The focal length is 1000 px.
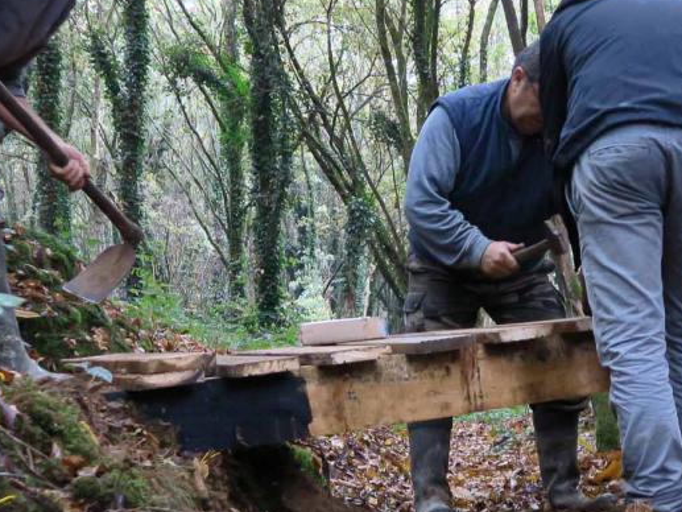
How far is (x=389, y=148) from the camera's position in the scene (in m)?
15.5

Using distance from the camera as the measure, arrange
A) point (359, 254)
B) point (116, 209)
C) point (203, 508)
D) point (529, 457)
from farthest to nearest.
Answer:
point (359, 254)
point (529, 457)
point (116, 209)
point (203, 508)

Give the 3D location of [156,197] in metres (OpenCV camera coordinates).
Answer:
(-5.21, -1.72, 29.48)

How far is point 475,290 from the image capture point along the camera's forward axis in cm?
503

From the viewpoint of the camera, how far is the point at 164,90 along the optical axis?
19.1 metres

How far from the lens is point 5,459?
9.01 ft

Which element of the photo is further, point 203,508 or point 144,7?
point 144,7

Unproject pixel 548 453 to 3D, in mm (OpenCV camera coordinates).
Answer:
(1032, 974, 4959)

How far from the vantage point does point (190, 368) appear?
375 centimetres

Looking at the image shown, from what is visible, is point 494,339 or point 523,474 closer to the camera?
point 494,339

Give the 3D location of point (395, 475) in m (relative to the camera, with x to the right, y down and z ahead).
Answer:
(0.41, 1.57, 7.34)

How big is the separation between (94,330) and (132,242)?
109cm

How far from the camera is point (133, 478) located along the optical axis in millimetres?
2965

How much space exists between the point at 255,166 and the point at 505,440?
19.1ft

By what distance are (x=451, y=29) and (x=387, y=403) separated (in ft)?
43.5

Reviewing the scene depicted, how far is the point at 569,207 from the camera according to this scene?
4.08 m

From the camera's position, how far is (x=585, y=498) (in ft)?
16.7

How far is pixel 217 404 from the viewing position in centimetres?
376

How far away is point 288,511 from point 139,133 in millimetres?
11024

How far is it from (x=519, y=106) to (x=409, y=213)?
72 centimetres

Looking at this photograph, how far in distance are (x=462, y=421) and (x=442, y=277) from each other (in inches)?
267

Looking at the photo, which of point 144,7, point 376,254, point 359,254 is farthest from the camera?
point 359,254
